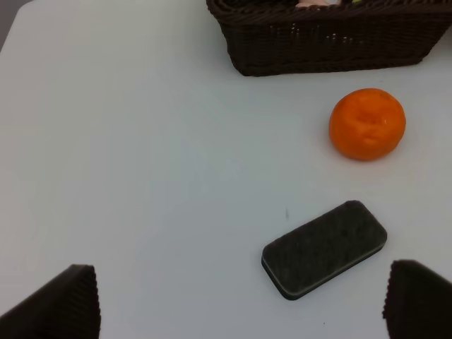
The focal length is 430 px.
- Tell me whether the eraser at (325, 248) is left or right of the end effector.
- Right
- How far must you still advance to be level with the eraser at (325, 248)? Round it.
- 22 centimeters
